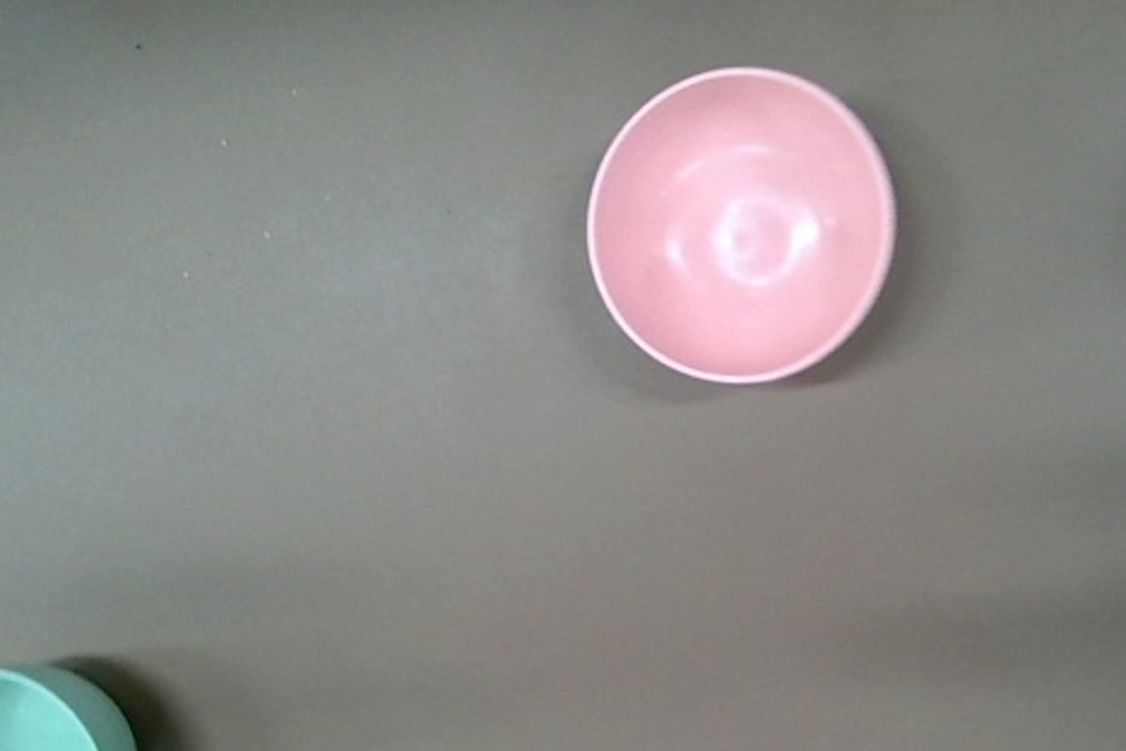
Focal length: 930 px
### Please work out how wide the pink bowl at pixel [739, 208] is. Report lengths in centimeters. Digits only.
13.8

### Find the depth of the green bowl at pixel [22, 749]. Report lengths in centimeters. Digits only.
59.4

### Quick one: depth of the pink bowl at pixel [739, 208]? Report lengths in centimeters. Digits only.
45.6

